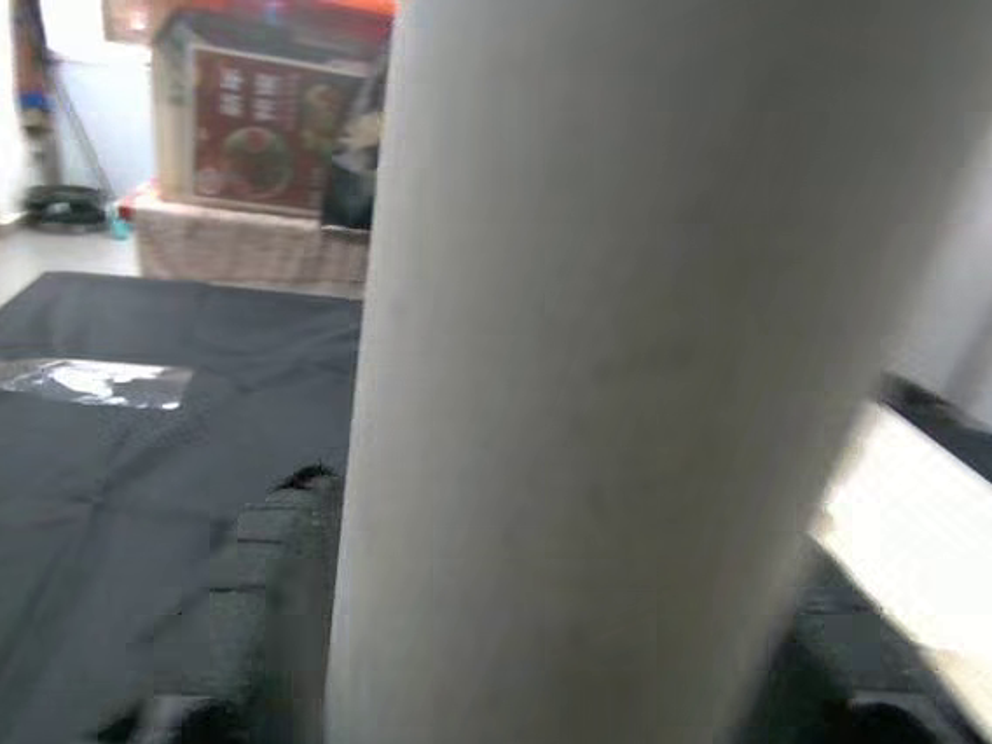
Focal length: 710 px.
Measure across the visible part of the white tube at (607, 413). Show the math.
Real size ~ 3.8 cm
Edge pixels: (359, 389), (840, 437)
Size in the image = sqrt((840 - 359)**2 + (437 - 389)**2) = 483 px
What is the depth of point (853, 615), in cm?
6.8
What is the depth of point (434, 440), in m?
0.06
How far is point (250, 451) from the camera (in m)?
0.39
